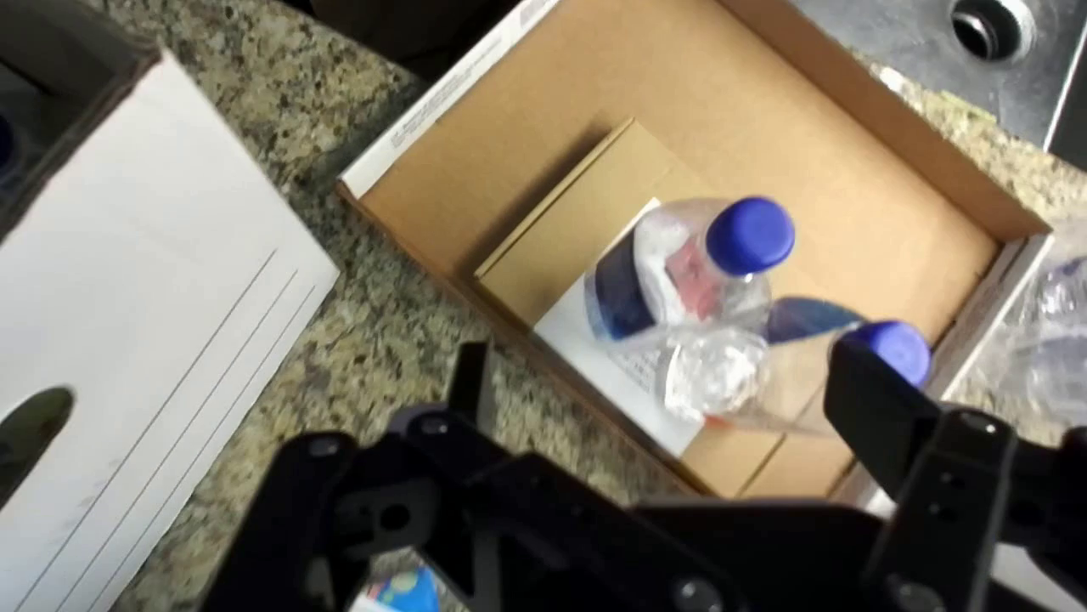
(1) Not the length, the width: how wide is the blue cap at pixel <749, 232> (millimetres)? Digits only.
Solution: 33
